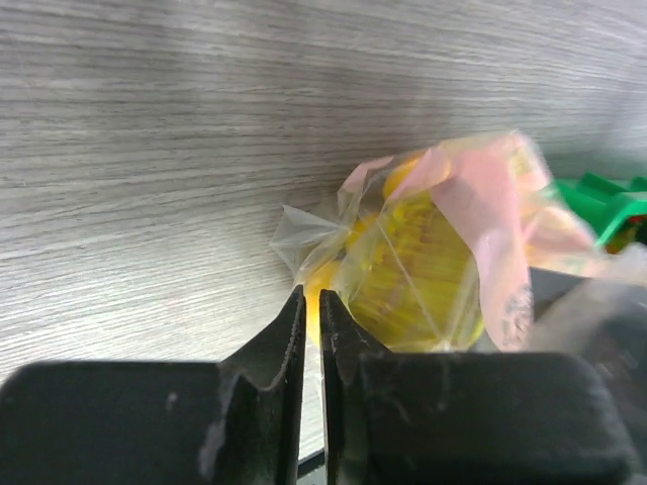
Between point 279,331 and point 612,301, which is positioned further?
point 612,301

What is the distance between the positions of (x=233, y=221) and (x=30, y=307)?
0.075 meters

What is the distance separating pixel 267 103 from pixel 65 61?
0.198 feet

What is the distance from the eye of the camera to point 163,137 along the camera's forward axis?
12.6 cm

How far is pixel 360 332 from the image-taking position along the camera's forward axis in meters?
0.098

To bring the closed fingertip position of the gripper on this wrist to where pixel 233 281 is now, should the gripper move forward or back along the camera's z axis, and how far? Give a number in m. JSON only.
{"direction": "forward", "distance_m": 0.030}

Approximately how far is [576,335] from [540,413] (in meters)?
0.108

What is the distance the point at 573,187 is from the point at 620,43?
0.098 meters

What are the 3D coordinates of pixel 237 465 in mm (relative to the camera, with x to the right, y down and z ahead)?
(-9, 22, 40)

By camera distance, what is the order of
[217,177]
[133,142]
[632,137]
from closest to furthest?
[133,142] < [217,177] < [632,137]

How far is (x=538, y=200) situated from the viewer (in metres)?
0.145

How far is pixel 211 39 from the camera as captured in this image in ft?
0.384

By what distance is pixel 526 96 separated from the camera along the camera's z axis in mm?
223

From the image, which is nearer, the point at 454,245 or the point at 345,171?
the point at 454,245

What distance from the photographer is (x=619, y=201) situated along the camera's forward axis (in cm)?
24.6

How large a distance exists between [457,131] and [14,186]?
0.189 metres

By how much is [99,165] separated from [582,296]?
6.18 inches

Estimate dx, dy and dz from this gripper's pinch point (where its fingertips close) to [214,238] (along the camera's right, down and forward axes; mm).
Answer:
(-41, -21, 11)

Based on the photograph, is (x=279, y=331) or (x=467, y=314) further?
(x=467, y=314)

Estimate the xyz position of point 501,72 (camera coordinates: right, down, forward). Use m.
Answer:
(0.090, -0.087, 0.199)

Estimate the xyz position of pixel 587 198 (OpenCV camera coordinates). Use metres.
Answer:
(0.176, -0.031, 0.263)

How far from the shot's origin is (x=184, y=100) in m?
0.123

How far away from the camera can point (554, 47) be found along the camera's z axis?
212mm

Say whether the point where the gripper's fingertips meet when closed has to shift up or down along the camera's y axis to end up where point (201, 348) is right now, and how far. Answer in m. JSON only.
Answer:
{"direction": "down", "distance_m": 0.032}

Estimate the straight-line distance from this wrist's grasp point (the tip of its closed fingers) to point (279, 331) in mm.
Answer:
52

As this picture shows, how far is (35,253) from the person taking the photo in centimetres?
12.4

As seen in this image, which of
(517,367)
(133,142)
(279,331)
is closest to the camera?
(517,367)
